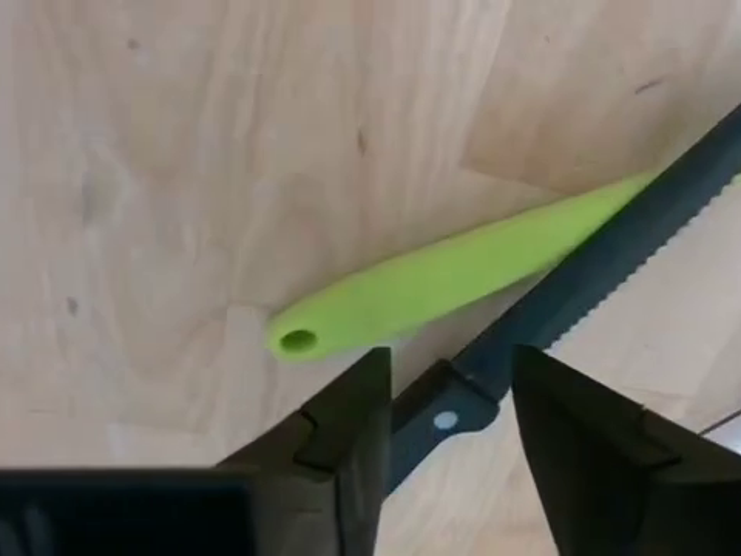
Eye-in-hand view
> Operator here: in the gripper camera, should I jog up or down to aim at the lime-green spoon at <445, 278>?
Up
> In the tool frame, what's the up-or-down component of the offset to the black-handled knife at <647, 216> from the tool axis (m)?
0.031 metres up
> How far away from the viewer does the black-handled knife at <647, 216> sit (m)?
Approx. 0.106 metres
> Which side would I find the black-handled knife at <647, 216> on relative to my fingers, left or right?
Right
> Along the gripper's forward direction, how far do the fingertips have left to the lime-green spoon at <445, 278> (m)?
Approx. 0.009 metres
